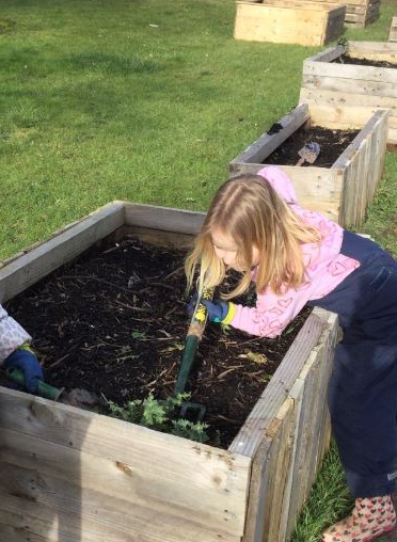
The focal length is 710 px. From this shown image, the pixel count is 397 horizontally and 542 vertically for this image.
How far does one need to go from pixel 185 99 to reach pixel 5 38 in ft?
14.1

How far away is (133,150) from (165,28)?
8.17 metres

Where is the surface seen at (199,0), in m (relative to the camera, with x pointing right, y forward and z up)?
(0.01, 18.58, 7.05)

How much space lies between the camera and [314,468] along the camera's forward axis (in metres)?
2.92

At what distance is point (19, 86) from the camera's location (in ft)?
30.0

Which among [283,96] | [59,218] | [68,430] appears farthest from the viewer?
[283,96]

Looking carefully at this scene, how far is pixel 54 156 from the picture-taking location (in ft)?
22.4

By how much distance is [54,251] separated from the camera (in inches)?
138

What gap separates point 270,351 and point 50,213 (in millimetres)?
2903

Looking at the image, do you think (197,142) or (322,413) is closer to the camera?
(322,413)

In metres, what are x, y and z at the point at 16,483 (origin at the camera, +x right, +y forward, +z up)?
(-0.58, 2.27, -0.68)

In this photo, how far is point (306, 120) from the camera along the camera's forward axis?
24.2 feet

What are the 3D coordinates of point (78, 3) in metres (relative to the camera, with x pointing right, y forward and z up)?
(-2.76, 16.41, 6.15)

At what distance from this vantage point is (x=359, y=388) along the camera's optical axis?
268cm

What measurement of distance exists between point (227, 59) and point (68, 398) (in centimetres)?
1026

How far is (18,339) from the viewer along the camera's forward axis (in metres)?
2.46

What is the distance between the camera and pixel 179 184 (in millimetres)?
6174

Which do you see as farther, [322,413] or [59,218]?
[59,218]

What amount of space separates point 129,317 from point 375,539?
1.44 meters

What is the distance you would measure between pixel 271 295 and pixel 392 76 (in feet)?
19.1

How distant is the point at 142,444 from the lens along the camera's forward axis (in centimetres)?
196

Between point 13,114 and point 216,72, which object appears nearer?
point 13,114

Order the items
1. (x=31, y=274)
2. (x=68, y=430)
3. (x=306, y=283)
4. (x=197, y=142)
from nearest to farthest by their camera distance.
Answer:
(x=68, y=430), (x=306, y=283), (x=31, y=274), (x=197, y=142)
